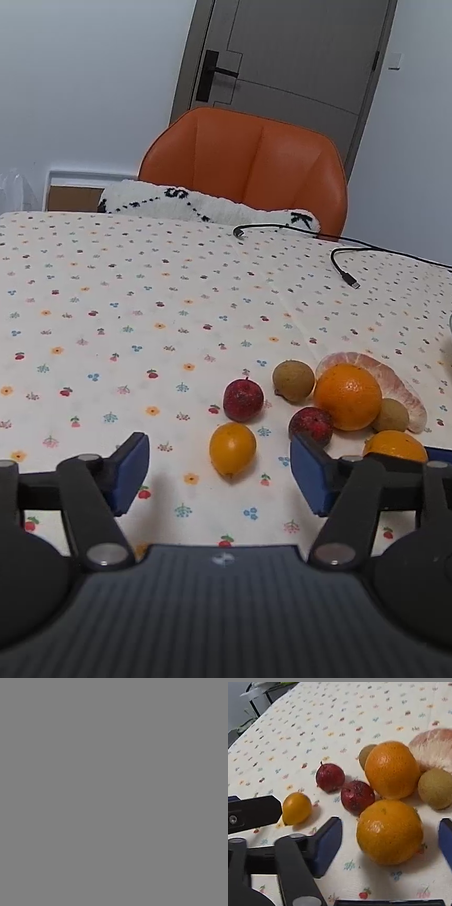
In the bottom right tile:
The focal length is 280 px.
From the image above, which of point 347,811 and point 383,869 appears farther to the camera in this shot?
point 347,811

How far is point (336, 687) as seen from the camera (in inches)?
17.70

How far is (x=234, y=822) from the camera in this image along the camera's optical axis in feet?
0.511

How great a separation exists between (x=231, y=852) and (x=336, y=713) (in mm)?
307

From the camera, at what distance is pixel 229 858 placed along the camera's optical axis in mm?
89

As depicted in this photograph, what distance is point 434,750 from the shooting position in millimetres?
202

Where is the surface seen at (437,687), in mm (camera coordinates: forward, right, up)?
(306, 117, 129)

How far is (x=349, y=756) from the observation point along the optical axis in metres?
0.275

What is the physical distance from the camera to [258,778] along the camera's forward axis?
32.2 centimetres

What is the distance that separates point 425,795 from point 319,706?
0.928ft

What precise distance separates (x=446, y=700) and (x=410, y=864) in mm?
197

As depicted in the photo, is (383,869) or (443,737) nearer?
(383,869)

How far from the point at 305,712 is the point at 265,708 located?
6.108 feet

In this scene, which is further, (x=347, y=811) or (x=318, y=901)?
(x=347, y=811)

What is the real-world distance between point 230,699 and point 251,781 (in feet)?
8.203

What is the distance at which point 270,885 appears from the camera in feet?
0.632

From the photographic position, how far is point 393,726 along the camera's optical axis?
0.920 feet

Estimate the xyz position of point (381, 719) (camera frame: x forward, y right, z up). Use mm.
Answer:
(302, 46, 82)

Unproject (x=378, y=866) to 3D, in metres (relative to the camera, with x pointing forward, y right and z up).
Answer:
(0.171, 0.023, -0.046)

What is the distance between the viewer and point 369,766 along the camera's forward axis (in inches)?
7.62

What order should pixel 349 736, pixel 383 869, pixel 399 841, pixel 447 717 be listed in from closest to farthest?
1. pixel 399 841
2. pixel 383 869
3. pixel 447 717
4. pixel 349 736

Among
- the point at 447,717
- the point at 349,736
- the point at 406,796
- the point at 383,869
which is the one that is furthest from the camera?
the point at 349,736

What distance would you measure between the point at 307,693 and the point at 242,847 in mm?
440
